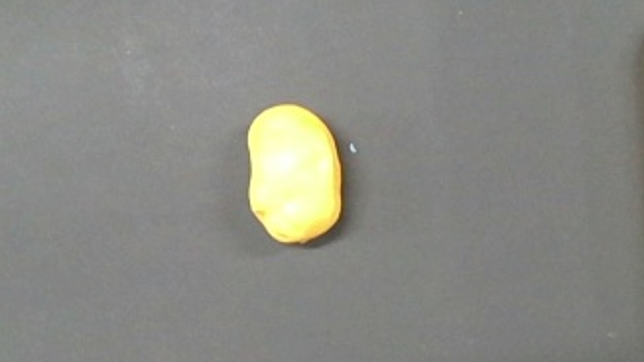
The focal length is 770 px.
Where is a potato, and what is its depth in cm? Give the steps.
Position in the image: (294, 187)
Endpoints: (294, 105), (294, 242)
Size in the image = 242 - 105 = 137 px
True size ≈ 9.1 cm
Depth = focal length * true size / size in the image = 770 * 9.1 / 137 = 51.1 cm
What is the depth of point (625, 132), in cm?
53.5
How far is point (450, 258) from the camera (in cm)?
55.1
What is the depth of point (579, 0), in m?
0.526
